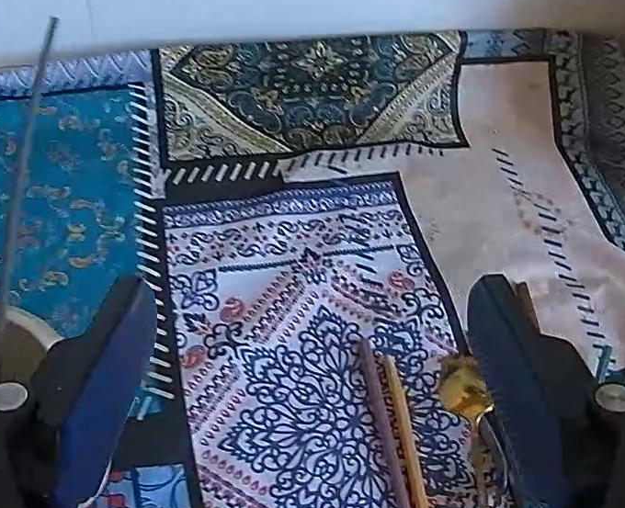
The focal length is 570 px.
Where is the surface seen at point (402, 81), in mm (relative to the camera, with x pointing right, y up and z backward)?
(73, 137, -434)

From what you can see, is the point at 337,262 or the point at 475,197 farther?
the point at 475,197

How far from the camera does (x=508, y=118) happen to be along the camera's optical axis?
18.14 inches

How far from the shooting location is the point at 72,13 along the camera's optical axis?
33.6 centimetres

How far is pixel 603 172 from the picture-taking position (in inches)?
17.85

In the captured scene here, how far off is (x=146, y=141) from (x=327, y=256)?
15.9cm

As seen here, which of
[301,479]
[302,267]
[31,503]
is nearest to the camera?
[31,503]

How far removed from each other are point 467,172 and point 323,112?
0.123 m

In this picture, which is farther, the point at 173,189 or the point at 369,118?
the point at 369,118

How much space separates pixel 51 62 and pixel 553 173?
410 millimetres

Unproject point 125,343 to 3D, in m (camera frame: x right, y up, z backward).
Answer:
(-0.034, -0.017, -0.099)

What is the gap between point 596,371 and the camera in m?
0.341

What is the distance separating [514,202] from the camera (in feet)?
1.352

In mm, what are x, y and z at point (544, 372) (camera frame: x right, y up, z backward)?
(38, -21, -88)

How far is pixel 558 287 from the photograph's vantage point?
0.375 metres

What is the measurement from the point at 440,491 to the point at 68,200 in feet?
0.974

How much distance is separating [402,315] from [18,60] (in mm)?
323

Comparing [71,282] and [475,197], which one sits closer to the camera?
[71,282]

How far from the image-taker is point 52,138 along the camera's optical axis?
0.386 m

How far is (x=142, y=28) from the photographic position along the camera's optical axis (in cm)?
36.0

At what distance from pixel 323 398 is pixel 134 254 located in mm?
146

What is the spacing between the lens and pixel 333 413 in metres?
0.312

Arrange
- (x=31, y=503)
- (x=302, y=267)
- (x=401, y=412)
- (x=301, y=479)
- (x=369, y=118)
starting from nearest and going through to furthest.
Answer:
(x=31, y=503) < (x=301, y=479) < (x=401, y=412) < (x=302, y=267) < (x=369, y=118)
